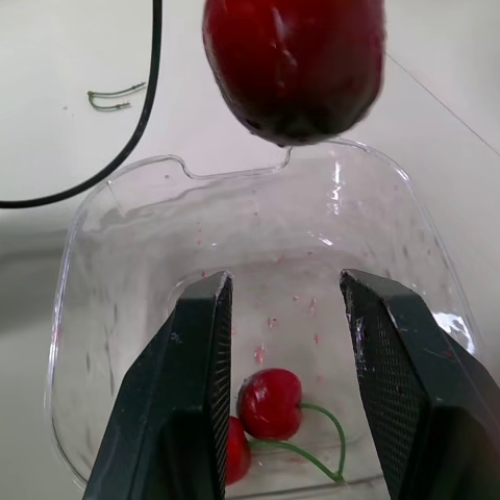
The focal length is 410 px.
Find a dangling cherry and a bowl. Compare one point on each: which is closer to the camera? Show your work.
Dangling cherry: pixel (293, 64), depth ≈ 5.8 cm
Bowl: pixel (126, 301), depth ≈ 24.5 cm
Depths: 5.8 < 24.5
Closer: dangling cherry
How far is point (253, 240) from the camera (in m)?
0.262
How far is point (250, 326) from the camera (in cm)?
22.9
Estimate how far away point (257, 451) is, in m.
0.193
